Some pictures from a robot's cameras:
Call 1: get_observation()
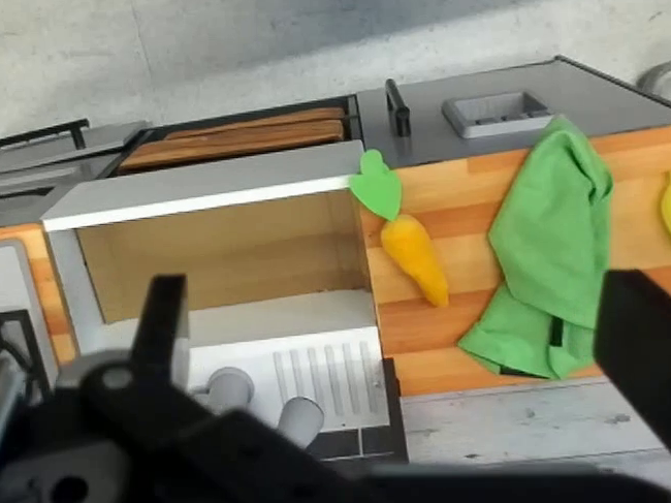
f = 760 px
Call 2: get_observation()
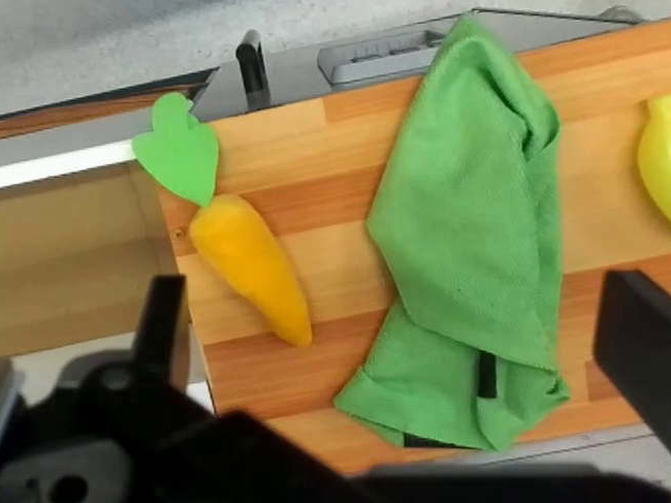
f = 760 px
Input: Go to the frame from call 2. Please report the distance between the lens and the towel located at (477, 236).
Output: 44.4 cm
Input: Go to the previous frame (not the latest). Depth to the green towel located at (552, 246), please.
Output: 72.8 cm
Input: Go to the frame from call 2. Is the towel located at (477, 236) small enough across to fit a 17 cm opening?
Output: Yes
